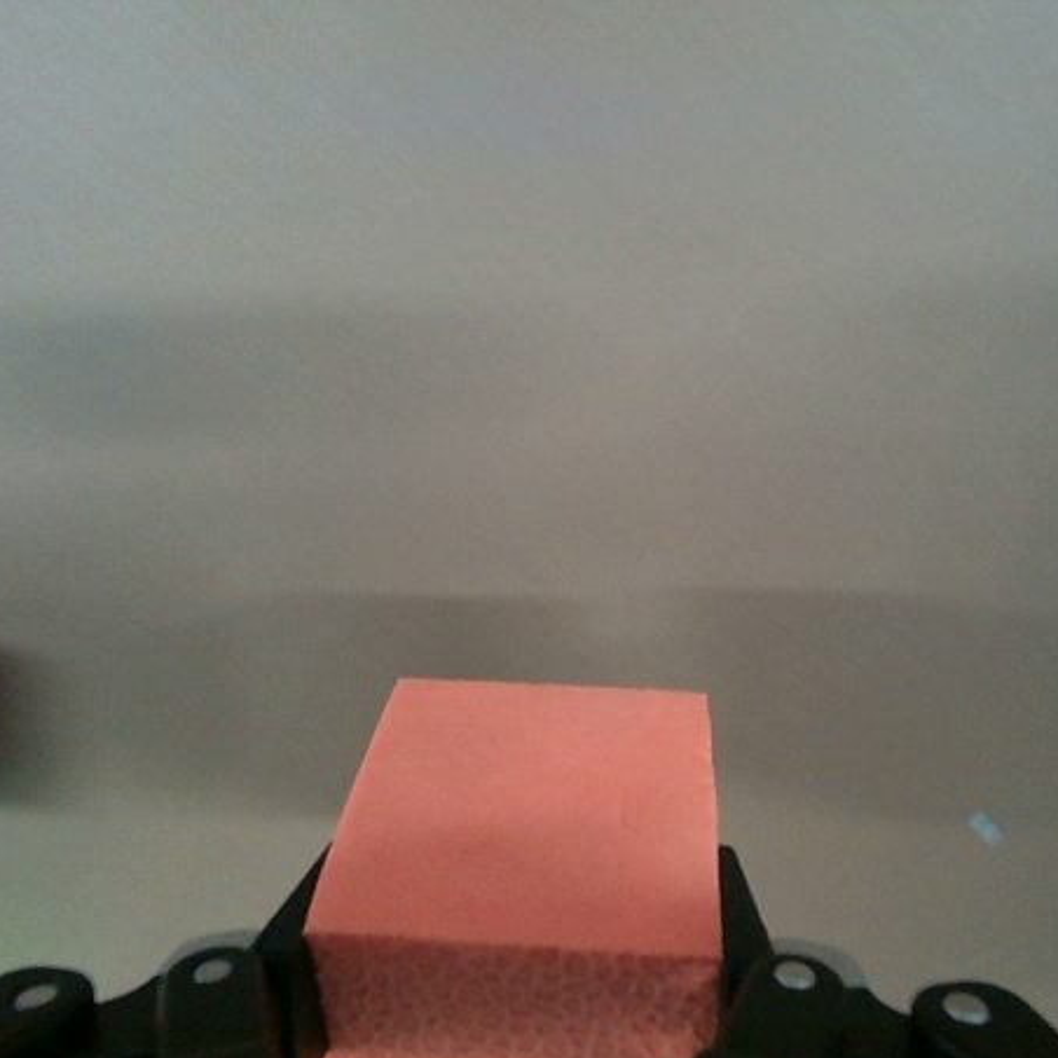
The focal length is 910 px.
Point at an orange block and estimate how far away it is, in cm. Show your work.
Location: (516, 923)
Edge pixels: (314, 902), (717, 902)
Apparent span = 717 - 314 = 403 px
True span ≈ 5.4 cm
Depth = focal length * true span / apparent span = 910 * 5.4 / 403 = 12.2 cm
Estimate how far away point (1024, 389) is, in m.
0.222
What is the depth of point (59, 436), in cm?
24.4
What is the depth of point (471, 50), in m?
0.201
